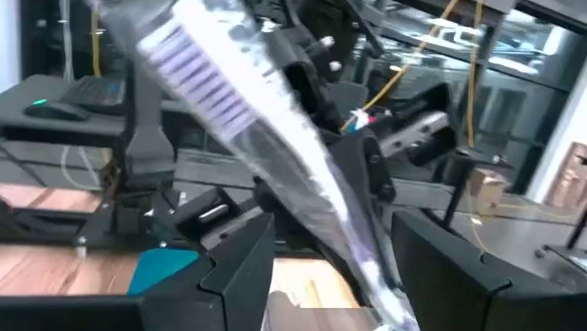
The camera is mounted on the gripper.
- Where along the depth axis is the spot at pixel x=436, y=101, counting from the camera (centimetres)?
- 19.9 centimetres.
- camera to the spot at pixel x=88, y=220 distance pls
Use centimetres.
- 52.2 centimetres.
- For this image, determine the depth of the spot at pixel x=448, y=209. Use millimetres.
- 3129 millimetres.
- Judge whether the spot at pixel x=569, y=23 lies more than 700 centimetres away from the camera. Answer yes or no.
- No.
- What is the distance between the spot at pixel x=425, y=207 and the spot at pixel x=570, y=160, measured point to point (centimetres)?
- 238.9 centimetres.
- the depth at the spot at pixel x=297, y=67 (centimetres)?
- 17.5 centimetres.
